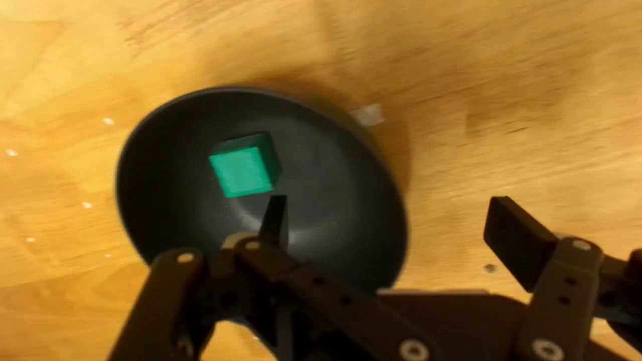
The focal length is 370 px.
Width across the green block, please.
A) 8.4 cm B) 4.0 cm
B) 4.0 cm
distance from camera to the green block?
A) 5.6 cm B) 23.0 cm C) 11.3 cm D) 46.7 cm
B) 23.0 cm
